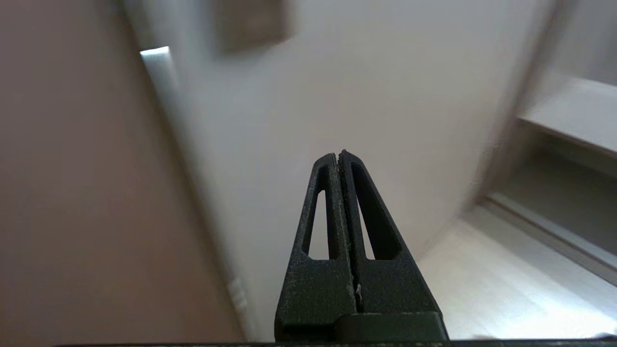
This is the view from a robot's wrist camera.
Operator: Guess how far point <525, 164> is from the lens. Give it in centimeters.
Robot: approx. 126.9 cm
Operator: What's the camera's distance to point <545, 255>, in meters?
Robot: approx. 1.055 m
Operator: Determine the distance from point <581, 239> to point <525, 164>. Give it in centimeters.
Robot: approx. 35.5 cm
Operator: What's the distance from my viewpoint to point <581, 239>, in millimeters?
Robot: approx. 1029 mm
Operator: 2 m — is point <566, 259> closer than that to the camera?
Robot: yes
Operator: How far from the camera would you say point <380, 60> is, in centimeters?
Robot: approx. 46.6 cm
